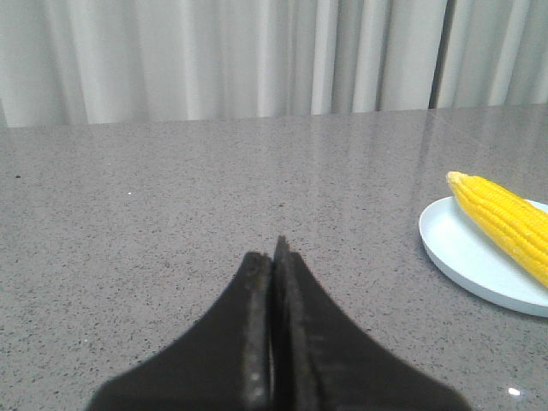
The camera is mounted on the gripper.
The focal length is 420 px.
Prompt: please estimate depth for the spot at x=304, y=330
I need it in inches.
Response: 3.1

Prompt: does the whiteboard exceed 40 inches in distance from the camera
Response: Not in this picture

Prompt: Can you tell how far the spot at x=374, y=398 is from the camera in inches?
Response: 2.3

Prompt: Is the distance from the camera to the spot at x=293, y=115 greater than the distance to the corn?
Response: Yes

